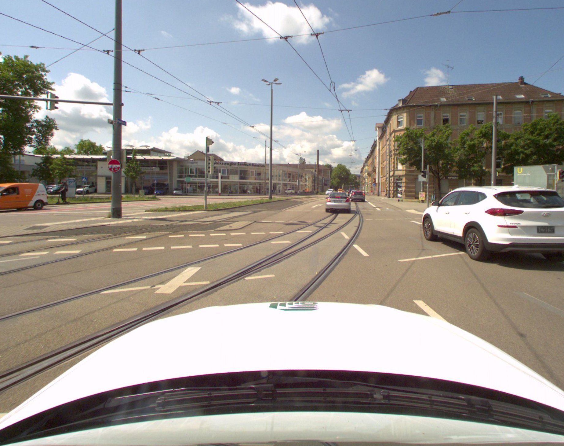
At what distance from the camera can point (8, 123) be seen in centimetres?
3298

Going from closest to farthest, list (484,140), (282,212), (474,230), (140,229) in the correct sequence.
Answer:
(474,230), (140,229), (282,212), (484,140)

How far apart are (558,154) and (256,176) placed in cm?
5377

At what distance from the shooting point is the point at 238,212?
1791cm

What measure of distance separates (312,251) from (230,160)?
58792 millimetres

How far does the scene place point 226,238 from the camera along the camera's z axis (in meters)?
9.21

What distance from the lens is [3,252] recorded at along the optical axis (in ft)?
23.2

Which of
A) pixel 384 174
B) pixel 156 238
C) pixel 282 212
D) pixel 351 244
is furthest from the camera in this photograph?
pixel 384 174

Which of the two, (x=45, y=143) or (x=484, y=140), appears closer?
(x=45, y=143)

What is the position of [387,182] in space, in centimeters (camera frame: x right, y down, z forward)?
(2191, -828, 6023)

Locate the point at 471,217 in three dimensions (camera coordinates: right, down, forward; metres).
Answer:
(4.31, -0.14, 6.61)

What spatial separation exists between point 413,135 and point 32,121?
4780 centimetres

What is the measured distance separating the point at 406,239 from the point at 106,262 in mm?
7862

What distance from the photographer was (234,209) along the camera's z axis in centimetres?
2066

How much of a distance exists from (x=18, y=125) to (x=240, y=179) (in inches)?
1481

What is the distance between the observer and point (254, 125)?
63.3 ft

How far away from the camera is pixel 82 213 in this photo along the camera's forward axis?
1766 centimetres

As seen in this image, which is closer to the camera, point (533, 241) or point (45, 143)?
point (533, 241)

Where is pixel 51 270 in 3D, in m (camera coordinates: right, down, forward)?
(-4.22, 0.83, 5.69)

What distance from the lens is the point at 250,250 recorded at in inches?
291

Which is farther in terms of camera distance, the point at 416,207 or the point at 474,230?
the point at 416,207

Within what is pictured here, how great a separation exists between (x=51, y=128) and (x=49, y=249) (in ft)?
129

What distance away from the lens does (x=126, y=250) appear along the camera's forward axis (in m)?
7.33
